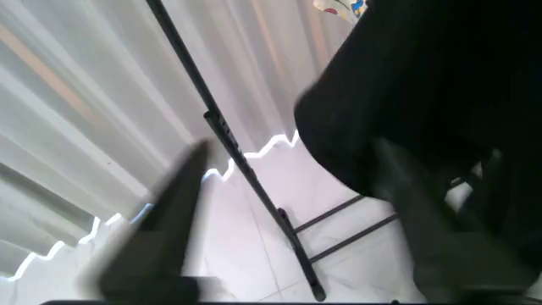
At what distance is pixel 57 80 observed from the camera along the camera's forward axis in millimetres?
954

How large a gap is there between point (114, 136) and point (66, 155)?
0.212 m

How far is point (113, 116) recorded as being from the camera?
1.106 metres

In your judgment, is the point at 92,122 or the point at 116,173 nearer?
the point at 92,122

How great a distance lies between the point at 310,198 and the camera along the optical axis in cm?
121.5

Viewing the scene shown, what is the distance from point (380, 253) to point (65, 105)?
4.232ft

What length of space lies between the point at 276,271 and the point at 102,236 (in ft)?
3.184

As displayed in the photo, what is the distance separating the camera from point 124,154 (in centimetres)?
123.7

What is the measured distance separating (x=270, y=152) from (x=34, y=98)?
992 millimetres

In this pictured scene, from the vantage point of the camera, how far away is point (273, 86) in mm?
1257

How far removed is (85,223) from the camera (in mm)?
1436

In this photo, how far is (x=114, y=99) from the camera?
1.065 metres

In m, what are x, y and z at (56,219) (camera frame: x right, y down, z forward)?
(-1.028, 0.314, 1.316)

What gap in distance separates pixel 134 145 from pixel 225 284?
28.27 inches

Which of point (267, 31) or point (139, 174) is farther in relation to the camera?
point (139, 174)

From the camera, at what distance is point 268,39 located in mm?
1108

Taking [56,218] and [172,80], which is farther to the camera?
[56,218]

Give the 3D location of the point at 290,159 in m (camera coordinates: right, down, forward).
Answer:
(0.114, 0.027, 1.382)

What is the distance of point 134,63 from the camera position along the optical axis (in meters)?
1.003

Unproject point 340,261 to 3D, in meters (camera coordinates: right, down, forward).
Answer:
(0.267, 0.398, 1.016)

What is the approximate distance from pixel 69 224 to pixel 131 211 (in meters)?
0.288
